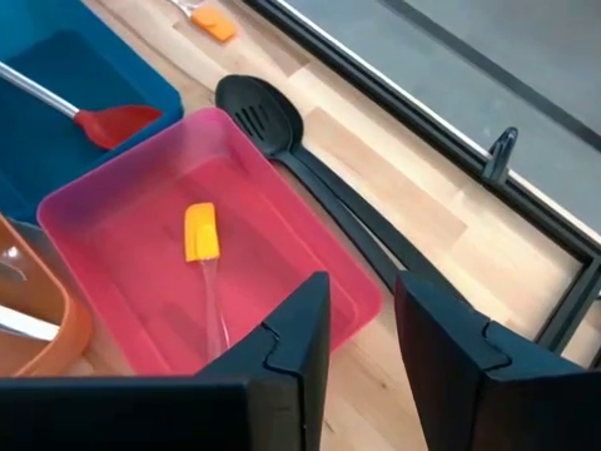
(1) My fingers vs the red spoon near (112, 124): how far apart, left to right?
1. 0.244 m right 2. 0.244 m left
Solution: 2.
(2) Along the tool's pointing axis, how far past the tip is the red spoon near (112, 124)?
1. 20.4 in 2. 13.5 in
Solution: 2.
